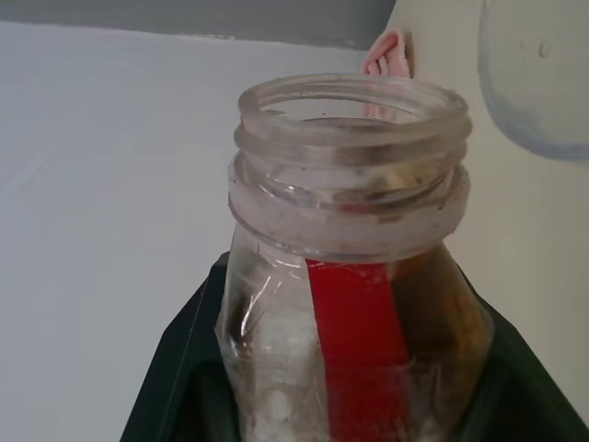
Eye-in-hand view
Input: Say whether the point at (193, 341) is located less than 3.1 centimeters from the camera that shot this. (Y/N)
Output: N
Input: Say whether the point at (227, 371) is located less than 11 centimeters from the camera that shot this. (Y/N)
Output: Y
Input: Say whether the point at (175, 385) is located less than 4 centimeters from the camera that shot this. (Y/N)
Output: N
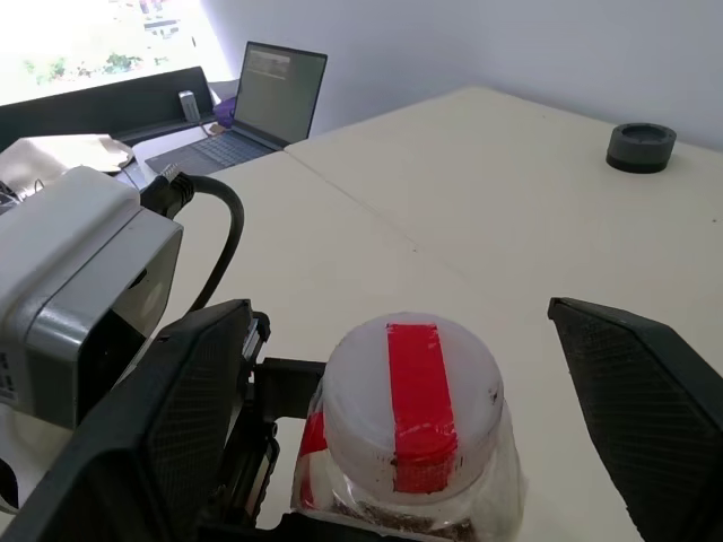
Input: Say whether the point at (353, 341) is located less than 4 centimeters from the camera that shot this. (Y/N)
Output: N
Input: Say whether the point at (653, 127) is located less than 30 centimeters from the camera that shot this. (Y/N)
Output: N
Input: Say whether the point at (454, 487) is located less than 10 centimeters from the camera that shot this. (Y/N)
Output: Y
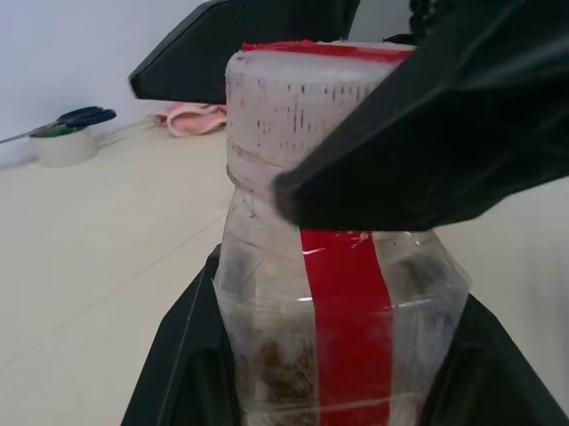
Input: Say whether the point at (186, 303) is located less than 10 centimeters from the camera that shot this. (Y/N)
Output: Y
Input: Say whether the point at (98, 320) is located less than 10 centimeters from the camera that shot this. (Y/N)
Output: N
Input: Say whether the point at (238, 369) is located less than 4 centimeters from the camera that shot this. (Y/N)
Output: N
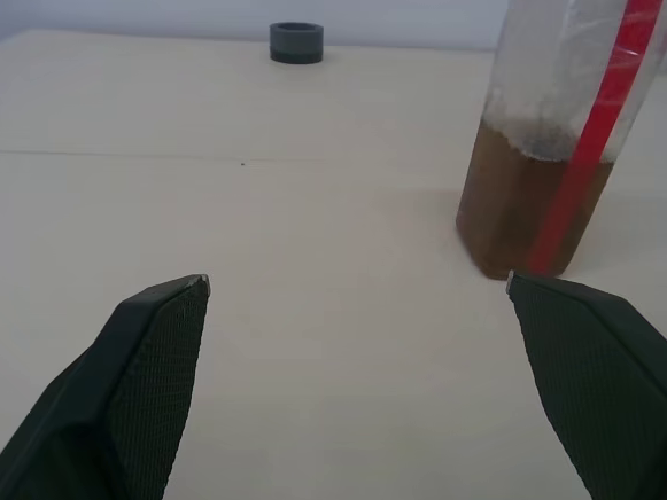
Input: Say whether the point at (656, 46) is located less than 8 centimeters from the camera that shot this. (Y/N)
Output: N
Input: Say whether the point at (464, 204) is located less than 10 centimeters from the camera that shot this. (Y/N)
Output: N
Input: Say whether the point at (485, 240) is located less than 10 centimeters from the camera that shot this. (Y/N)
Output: N
